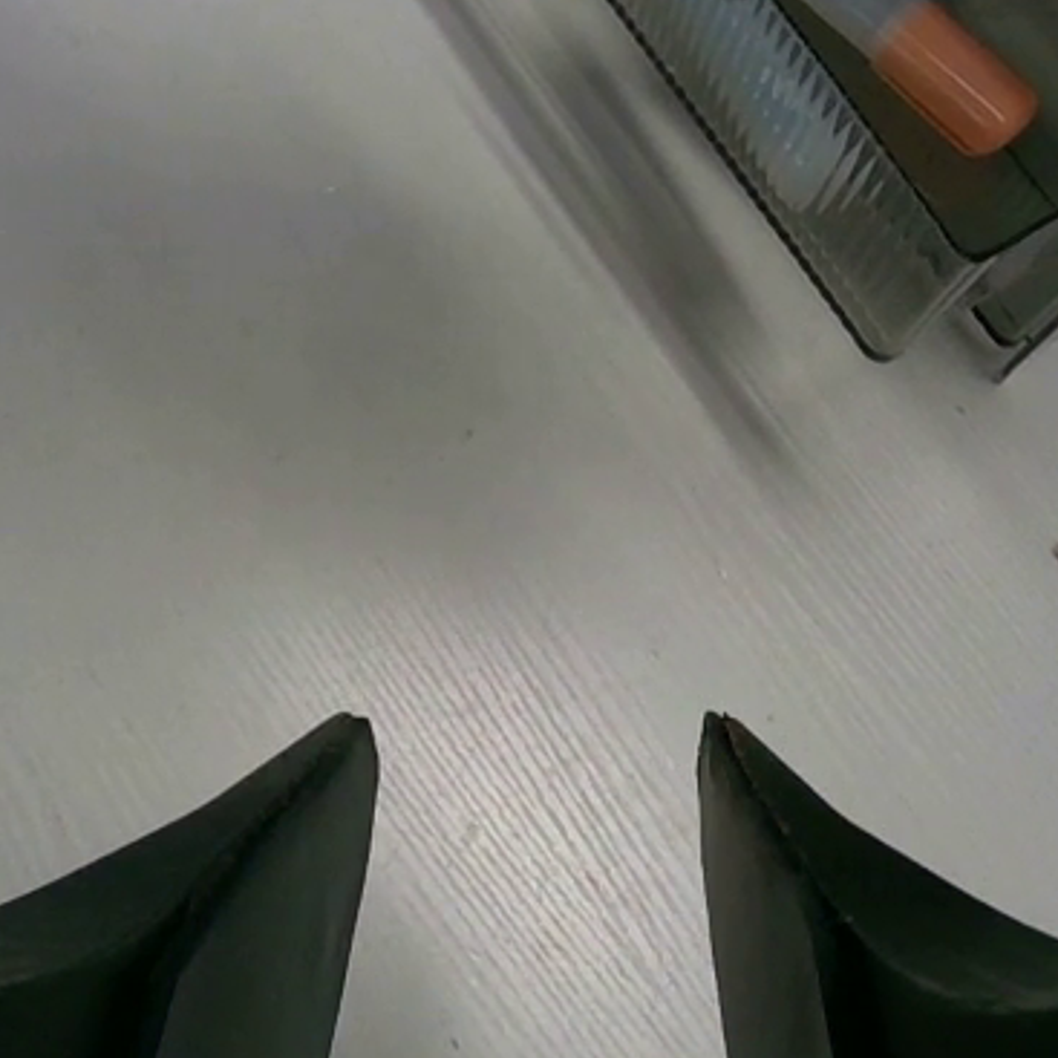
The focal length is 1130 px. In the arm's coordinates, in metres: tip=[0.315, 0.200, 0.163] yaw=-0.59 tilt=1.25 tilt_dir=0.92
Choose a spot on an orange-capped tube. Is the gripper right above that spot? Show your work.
Orange-capped tube: pixel (970, 96)
Spot straight below the gripper: (441, 886)
Offset right in the picture: about 0.125 m
Offset up in the picture: about 0.205 m
Picture right, in the arm's axes = (cos(yaw), sin(yaw)) = (cos(-0.59), sin(-0.59)) = (0.831, -0.556)
Picture up, in the arm's axes = (-sin(yaw), cos(yaw)) = (0.556, 0.831)
Move = offset right * picture right + offset up * picture up = 0.125 * (0.831, -0.556) + 0.205 * (0.556, 0.831) = (0.218, 0.101) m
New position = tip + move = (0.315, 0.200) + (0.218, 0.101) = (0.533, 0.301) m
Length of the move = sqrt(0.218^2 + 0.101^2) = 0.240 m
Lined up (within 0.02 m)? 0.240 >= 0.02, so no
